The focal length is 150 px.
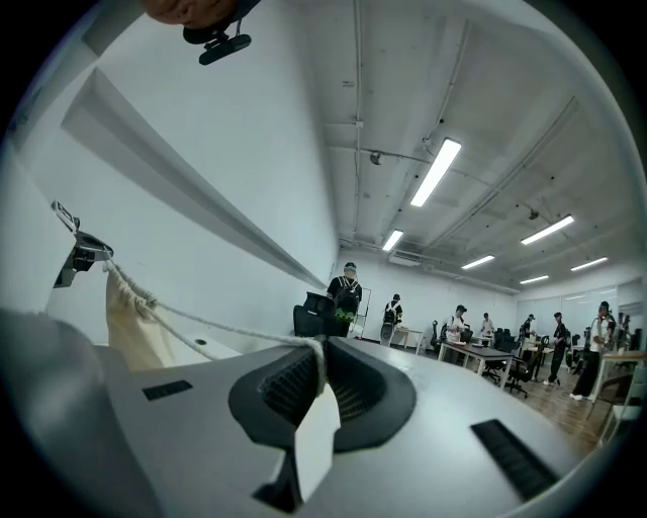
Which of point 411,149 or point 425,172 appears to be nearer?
point 411,149

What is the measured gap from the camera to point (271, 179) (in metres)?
0.968

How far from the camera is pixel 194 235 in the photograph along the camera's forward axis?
25.91 inches

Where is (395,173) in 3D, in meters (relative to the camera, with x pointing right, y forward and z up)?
(1.055, 2.091, 1.319)

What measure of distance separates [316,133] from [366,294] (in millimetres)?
4224

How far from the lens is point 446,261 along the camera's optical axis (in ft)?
12.621

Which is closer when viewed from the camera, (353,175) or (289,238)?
(289,238)

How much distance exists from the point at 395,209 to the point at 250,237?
2815 millimetres

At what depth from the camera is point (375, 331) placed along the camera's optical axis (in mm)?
4256

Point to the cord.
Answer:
(235, 329)

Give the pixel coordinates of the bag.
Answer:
(132, 325)

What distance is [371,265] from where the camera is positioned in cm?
469.7

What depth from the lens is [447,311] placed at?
391.5 centimetres

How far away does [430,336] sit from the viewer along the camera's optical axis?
3869 millimetres

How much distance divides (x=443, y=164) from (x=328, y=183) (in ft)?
5.392

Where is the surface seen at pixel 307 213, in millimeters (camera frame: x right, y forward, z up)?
(-252, 1797, 530)

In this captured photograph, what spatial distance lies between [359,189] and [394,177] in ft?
2.290

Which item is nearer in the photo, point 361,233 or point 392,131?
point 392,131

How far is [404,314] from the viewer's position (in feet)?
13.746
